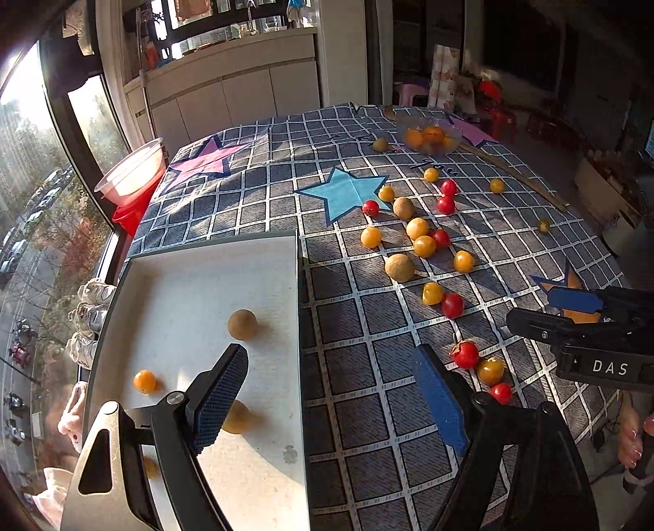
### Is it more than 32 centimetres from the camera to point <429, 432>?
No

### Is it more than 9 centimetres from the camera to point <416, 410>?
Yes

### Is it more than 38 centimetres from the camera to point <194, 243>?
No

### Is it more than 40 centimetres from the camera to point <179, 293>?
No

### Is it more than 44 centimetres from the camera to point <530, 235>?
No

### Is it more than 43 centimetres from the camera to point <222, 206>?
No

